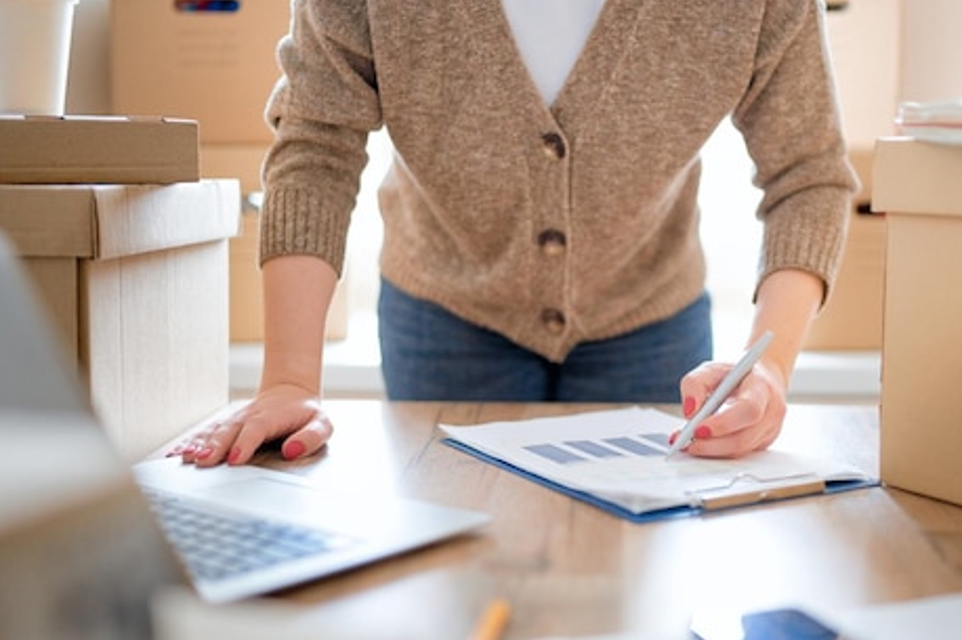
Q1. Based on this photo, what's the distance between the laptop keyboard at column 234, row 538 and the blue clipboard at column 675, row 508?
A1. 0.34 m

